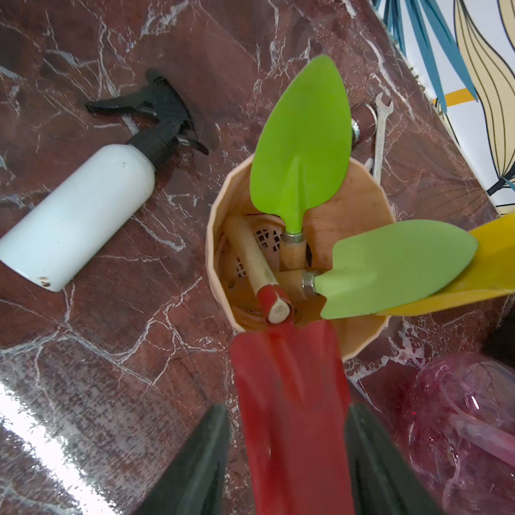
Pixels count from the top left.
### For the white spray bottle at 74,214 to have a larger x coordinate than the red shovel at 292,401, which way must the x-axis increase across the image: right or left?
left

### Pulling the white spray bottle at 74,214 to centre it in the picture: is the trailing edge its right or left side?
left

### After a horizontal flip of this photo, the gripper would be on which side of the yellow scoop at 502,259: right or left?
right

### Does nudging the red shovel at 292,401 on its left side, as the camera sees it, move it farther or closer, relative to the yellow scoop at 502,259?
closer

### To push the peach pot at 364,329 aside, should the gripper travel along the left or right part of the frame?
right

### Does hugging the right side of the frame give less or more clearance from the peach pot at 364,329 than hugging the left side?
less

